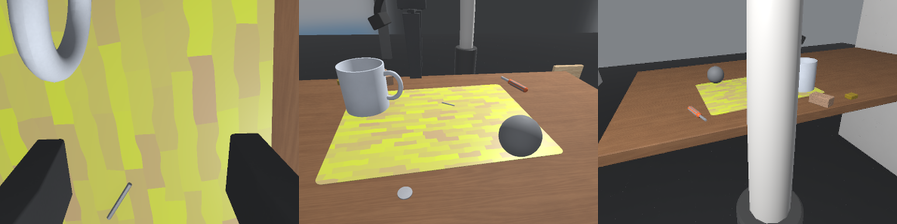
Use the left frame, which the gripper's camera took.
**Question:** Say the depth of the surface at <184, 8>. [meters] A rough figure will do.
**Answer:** The surface at <184, 8> is at a depth of 0.15 meters.

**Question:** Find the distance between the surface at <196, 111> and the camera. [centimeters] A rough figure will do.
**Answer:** The range from the camera to the surface at <196, 111> is 17 centimeters.

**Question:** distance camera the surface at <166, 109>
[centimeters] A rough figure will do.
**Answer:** The depth of the surface at <166, 109> is 17 centimeters.

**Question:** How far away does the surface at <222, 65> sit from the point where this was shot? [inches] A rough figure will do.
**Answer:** The surface at <222, 65> appears at a camera distance of 6 inches.

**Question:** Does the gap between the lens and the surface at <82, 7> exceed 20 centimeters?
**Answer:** no

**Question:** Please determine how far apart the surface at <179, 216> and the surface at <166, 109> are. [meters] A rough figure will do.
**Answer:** Measured in 3D, the distance from the surface at <179, 216> to the surface at <166, 109> is 0.08 meters.

